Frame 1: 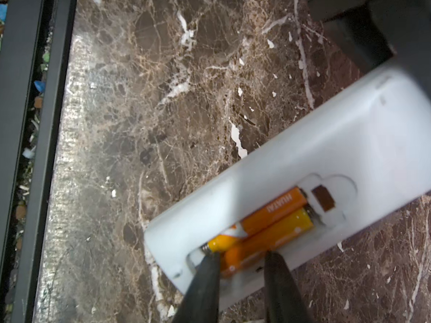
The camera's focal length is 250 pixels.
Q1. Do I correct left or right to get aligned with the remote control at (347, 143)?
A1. right

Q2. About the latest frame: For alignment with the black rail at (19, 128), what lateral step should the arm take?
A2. 15.4 cm left

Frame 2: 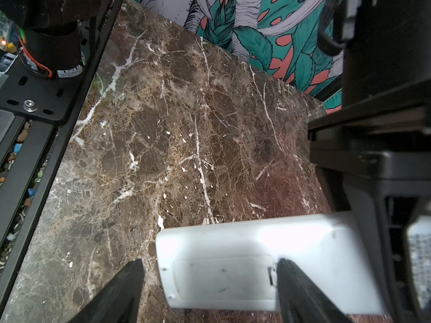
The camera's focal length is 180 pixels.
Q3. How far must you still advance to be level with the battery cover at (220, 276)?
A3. 0.5 cm

